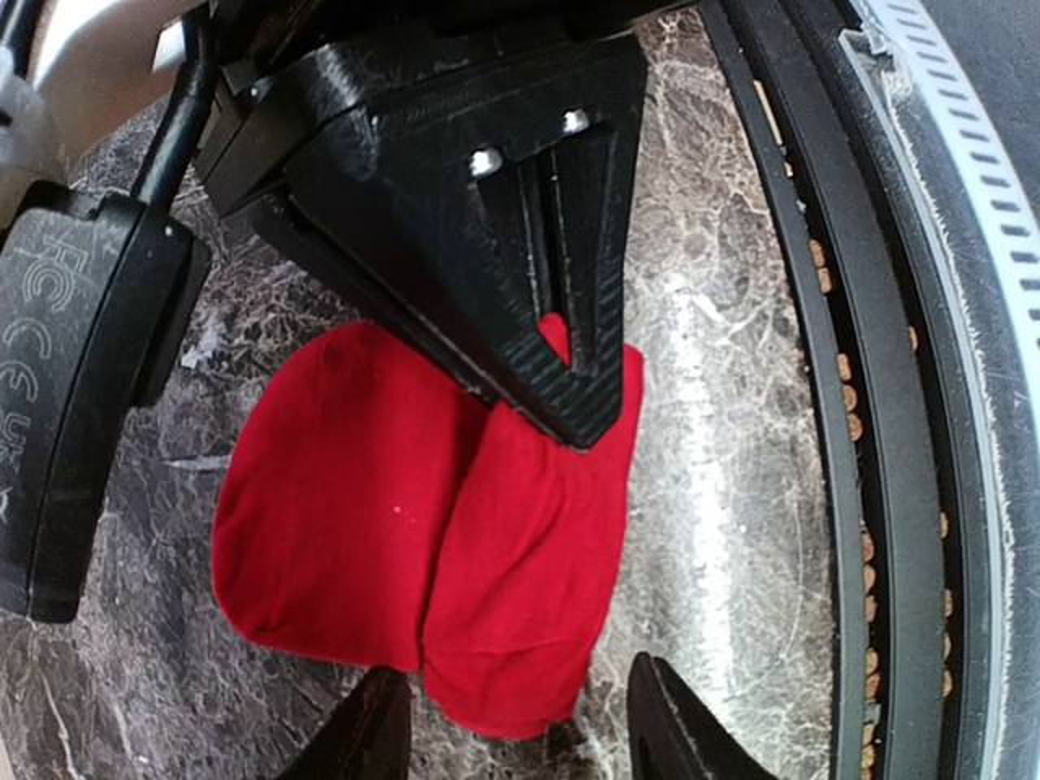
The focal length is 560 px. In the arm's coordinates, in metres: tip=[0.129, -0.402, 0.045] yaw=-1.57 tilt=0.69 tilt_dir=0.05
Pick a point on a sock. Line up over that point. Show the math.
Sock: at (528, 564)
Going straight down, the gripper lands at: (519, 677)
Gap right in the image ≈ 0.002 m
Gap up in the image ≈ 0.022 m
Image right, in the arm's axes = (cos(yaw), sin(yaw)) = (cos(-1.57), sin(-1.57)) = (0.001, -1.000)
Image up, in the arm's axes = (-sin(yaw), cos(yaw)) = (1.000, 0.001)
Move = gap right · image right + gap up · image up = 0.002 · (0.001, -1.000) + 0.022 · (1.000, 0.001) = (0.022, -0.002) m
Target = tip + move = (0.129, -0.402) + (0.022, -0.002) = (0.151, -0.404) m
Distance to move = √(0.022² + (-0.002)²) = 0.022 m
Lined up before the move (within 0.02 m)? 0.022 ≥ 0.02, so no
